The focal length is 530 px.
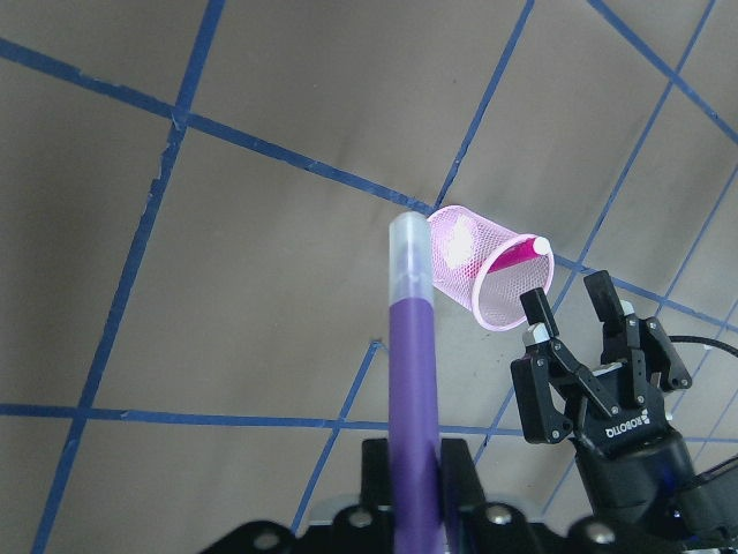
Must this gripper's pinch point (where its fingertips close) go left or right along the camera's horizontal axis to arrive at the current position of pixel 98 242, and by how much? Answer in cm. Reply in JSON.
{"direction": "left", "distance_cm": 20.0}

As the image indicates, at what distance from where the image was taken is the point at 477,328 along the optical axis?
1.991ft

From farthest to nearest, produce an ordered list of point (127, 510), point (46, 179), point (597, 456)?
point (127, 510) > point (597, 456) > point (46, 179)

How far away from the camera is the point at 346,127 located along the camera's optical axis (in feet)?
1.400

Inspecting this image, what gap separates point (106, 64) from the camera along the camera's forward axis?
329 millimetres

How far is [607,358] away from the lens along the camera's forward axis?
16.28 inches

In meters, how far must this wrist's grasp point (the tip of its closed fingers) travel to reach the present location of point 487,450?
0.602

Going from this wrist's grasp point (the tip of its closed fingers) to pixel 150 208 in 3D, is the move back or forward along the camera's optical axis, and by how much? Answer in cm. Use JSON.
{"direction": "forward", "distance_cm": 21.5}

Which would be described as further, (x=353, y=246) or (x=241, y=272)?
(x=353, y=246)

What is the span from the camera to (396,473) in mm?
139

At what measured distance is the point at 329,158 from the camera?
43.0cm

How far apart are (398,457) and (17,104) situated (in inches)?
12.33

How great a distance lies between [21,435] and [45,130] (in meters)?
0.224

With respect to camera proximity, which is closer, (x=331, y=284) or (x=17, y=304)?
(x=17, y=304)

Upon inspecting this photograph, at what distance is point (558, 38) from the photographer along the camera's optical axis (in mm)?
501

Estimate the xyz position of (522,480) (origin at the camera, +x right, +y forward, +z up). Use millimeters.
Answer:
(226, 803, -302)

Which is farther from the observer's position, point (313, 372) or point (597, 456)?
point (313, 372)

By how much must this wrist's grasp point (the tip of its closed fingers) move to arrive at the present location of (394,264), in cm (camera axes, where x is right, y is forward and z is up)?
(-0.4, 2.8, 6.3)

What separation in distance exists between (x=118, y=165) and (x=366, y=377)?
309 mm

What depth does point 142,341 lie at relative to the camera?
41.1cm

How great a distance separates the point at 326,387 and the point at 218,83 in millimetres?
295

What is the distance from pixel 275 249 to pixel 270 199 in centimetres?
4.3

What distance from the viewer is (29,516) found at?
421mm

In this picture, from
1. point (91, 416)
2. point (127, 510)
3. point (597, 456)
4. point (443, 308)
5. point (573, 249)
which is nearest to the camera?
point (597, 456)

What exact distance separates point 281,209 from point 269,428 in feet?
0.710

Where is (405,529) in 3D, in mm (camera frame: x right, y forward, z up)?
(7, 109, -51)

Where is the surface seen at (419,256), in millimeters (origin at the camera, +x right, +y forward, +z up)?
(16, 187, 8)
